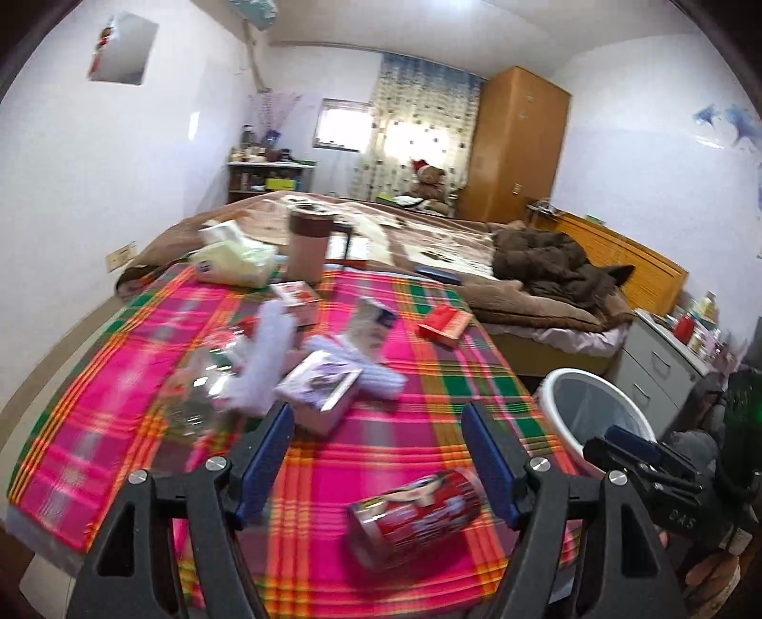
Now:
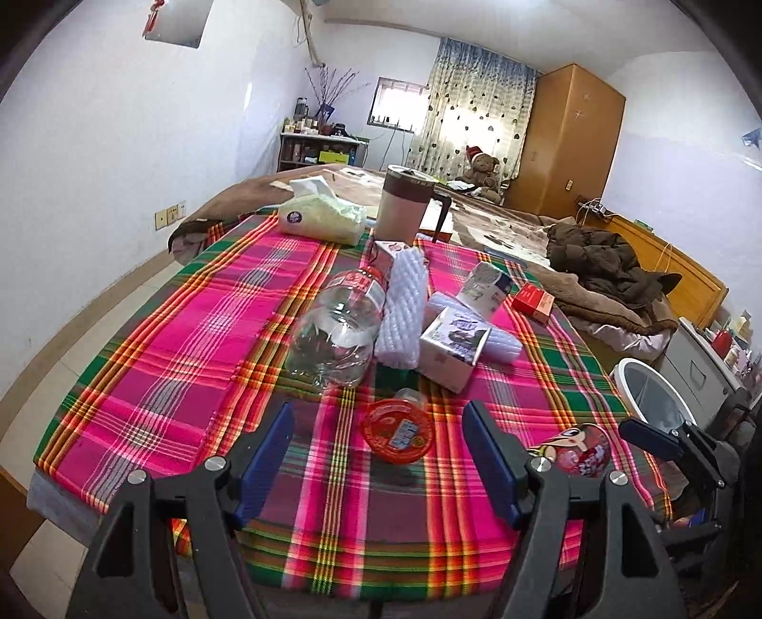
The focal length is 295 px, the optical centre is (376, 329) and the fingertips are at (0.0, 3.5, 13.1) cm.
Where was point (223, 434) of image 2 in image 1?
[123, 475]
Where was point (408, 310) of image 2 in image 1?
[261, 364]
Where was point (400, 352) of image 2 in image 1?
[249, 406]
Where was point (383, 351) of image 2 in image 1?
[237, 405]
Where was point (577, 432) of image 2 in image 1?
[429, 482]
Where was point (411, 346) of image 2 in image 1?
[260, 399]
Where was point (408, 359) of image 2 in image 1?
[260, 411]
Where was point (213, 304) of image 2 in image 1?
[126, 362]
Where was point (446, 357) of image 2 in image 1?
[298, 406]
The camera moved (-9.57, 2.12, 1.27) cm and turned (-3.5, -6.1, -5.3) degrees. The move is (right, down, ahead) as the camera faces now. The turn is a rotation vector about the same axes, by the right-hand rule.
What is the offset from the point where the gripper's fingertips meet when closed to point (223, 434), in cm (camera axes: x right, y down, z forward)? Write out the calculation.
Match in image 1: (123, 475)
Lens distortion: too large to triangulate
Estimated depth ~ 15.7 cm
Right of the camera ~ -9.5 cm
Down from the camera ~ 6.5 cm
Offset = (right, down, depth) - fingertips = (-9.5, 6.5, 15.7) - (0.0, 3.5, 13.1) = (-9.5, 3.0, 2.6) cm
Would closing now pinch that exact spot? no
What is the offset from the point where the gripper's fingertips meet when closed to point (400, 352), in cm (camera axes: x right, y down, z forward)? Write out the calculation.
Match in image 1: (249, 406)
Lens distortion: too large to triangulate
Estimated depth ~ 20.2 cm
Right of the camera = (x - centre x) * depth / focal length = (400 - 376) * 20.2 / 295 = 1.6 cm
Down from the camera = (y - centre y) * depth / focal length = (352 - 329) * 20.2 / 295 = 1.6 cm
Offset = (right, down, depth) - fingertips = (1.6, 1.6, 20.2) - (0.0, 3.5, 13.1) = (1.6, -1.9, 7.1) cm
Would closing now pinch that exact spot? no
